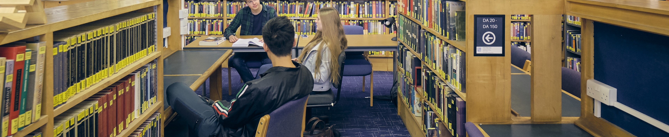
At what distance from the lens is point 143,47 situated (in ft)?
6.66

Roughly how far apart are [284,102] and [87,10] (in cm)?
91

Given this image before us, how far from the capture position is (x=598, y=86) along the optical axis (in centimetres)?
189

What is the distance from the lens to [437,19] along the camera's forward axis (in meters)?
2.80

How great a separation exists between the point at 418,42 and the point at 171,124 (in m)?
1.77

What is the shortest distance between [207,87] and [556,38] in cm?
419

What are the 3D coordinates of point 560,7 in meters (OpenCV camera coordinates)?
(0.84, -0.23, 1.96)

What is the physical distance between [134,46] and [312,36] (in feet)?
12.1

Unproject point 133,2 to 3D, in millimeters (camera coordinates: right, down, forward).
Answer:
(-785, -257, 1979)

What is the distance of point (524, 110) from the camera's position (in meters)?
2.25

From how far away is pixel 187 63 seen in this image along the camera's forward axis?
3412 mm

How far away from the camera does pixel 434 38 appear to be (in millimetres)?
2936

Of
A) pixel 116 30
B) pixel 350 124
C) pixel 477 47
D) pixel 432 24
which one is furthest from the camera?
pixel 350 124

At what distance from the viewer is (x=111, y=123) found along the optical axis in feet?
5.73

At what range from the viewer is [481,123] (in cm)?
205

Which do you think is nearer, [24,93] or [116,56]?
[24,93]

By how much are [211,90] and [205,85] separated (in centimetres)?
23

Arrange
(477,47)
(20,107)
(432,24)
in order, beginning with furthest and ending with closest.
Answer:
1. (432,24)
2. (477,47)
3. (20,107)

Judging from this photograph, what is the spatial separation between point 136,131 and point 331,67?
1.72m

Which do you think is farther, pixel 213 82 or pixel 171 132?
pixel 213 82

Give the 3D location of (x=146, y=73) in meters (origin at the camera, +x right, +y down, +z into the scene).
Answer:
(-0.75, 0.02, 2.01)

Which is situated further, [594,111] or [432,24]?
[432,24]

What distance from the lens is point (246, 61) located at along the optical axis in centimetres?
460
